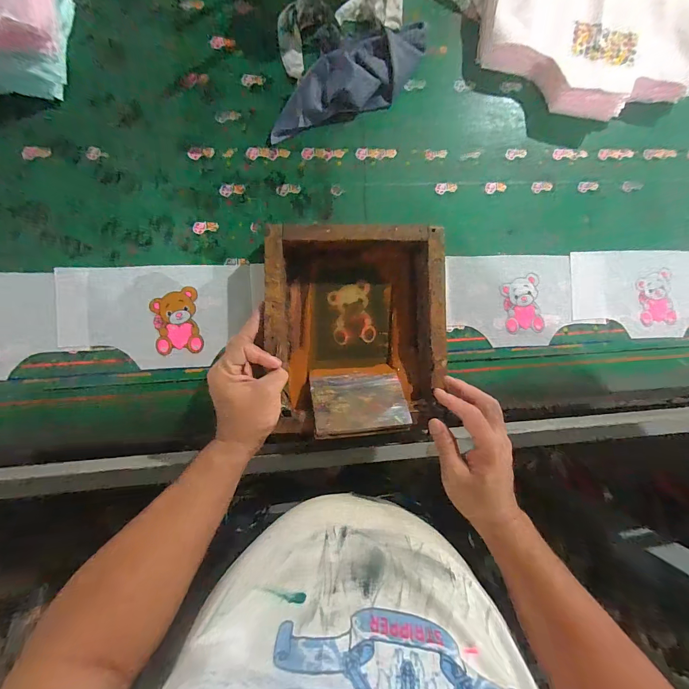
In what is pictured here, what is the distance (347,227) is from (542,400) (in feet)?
1.519

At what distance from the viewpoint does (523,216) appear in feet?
1.710

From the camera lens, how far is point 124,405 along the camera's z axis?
0.458 metres

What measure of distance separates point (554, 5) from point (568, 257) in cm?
36.1

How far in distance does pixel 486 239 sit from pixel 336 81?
0.308 m

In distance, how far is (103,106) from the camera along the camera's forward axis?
18.28 inches

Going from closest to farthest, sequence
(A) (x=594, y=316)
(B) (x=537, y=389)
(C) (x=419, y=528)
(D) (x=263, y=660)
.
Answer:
(D) (x=263, y=660), (C) (x=419, y=528), (A) (x=594, y=316), (B) (x=537, y=389)

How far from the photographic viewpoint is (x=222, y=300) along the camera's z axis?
0.467 meters

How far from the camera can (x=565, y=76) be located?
19.41 inches

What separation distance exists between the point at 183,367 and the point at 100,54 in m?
0.441

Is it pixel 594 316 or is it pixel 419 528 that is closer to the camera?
pixel 419 528

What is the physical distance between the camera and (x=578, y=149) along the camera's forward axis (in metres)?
0.533

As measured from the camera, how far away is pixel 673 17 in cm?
52.1

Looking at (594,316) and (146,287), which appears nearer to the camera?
(146,287)

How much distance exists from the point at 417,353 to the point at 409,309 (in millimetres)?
64

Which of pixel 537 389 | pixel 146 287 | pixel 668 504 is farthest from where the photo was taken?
pixel 668 504

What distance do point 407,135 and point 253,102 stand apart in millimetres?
225

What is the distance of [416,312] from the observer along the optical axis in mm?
492

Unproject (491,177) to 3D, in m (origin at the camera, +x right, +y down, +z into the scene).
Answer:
(0.225, -0.255, 0.520)

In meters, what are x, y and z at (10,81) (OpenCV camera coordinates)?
(-0.420, -0.331, 0.428)

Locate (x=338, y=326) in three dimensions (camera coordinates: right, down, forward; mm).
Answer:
(-9, -25, 482)

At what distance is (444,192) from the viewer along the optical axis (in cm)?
50.7

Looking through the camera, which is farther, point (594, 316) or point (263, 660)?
point (594, 316)
